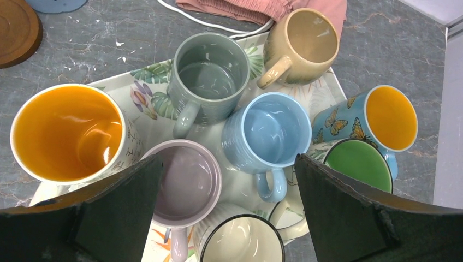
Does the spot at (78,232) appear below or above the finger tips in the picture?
below
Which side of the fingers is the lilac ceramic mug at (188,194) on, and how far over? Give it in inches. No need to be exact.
left by 2 inches
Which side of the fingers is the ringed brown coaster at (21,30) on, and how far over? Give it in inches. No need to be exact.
left by 11 inches
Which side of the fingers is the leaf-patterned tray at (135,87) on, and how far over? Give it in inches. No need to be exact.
left by 5 inches
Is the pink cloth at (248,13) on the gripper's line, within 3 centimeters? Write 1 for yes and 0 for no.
0
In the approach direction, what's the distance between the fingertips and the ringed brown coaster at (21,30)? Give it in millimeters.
218 millimeters
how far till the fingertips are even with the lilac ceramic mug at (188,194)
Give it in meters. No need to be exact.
0.06 meters
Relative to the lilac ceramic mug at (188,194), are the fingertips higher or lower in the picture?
higher
